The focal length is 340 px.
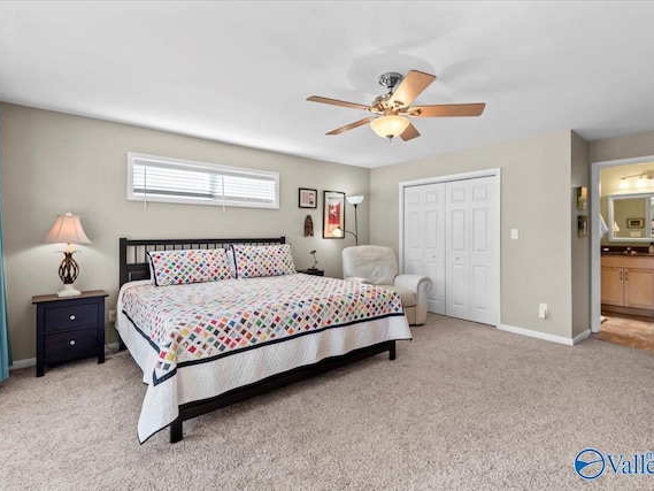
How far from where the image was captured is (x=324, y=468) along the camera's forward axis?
178 centimetres

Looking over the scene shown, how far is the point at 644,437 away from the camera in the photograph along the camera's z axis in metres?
2.06

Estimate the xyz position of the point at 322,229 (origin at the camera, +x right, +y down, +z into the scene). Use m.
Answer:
(-0.07, -0.26, 5.45)

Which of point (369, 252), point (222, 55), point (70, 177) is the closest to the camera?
point (222, 55)

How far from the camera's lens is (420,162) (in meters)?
5.31

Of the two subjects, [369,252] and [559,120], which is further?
[369,252]

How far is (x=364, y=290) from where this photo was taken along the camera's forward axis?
10.3 ft

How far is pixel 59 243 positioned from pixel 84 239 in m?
0.25

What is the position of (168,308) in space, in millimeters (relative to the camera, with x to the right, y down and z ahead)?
(-1130, 451, 2426)

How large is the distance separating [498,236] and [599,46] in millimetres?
2597

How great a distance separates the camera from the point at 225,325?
221 cm

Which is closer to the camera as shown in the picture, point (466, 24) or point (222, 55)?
point (466, 24)

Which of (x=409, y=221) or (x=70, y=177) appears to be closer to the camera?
(x=70, y=177)

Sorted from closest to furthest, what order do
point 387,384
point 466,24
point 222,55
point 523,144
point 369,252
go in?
point 466,24, point 222,55, point 387,384, point 523,144, point 369,252

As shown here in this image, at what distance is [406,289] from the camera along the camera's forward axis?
15.2 ft

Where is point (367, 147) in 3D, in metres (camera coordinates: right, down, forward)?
(0.55, -1.32, 4.62)

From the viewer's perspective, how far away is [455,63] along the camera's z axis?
7.61 ft

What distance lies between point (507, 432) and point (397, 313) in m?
1.34

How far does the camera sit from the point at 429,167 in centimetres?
518

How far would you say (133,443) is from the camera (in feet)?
6.49

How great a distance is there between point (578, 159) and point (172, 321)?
4.53 meters

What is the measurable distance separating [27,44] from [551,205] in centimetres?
487

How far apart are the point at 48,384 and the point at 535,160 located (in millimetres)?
5317
